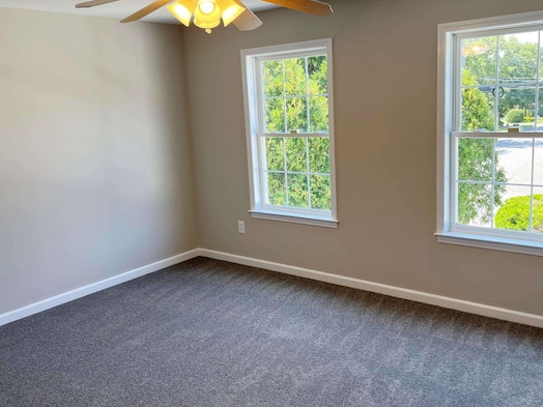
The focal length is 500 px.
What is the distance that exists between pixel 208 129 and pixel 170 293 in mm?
1596

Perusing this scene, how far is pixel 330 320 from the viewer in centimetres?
356

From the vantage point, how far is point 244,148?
461 cm

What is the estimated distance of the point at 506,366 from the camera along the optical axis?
286 cm

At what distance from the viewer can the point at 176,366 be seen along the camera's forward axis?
3060 millimetres

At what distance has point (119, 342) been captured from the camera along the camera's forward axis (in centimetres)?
340

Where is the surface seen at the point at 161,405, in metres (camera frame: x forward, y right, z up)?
(2.68, -0.58, -1.06)

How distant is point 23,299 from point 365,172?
9.21ft

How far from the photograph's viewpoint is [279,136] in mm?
4460

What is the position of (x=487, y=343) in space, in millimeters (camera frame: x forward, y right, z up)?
(3114, 1344, -869)

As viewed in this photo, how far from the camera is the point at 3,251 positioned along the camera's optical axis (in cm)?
375

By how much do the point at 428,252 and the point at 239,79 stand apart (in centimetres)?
221

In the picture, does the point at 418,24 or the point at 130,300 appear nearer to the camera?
the point at 418,24

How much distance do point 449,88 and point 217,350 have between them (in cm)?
234

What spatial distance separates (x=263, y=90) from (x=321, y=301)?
1937mm

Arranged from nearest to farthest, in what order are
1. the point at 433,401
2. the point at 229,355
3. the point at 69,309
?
the point at 433,401 → the point at 229,355 → the point at 69,309

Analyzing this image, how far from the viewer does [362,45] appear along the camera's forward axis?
368 cm

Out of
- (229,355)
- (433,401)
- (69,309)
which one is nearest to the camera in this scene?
(433,401)

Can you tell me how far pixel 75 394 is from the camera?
2824 mm

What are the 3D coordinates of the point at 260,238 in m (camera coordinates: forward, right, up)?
(4.69, -0.10, -0.33)

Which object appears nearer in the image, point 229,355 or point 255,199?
point 229,355

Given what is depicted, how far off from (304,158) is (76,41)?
210 cm
